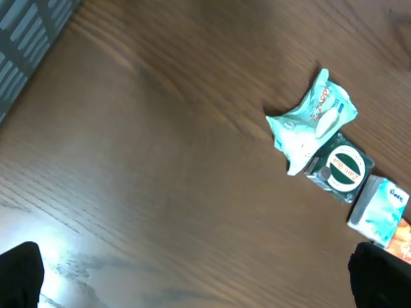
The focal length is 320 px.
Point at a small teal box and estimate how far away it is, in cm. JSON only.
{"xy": [380, 210], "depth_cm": 38.8}
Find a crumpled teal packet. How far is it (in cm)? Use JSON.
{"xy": [311, 121], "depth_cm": 36.8}
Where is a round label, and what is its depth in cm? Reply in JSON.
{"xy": [343, 168], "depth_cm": 38.4}
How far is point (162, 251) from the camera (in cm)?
35.8
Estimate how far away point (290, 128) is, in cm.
35.9
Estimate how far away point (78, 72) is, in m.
0.336
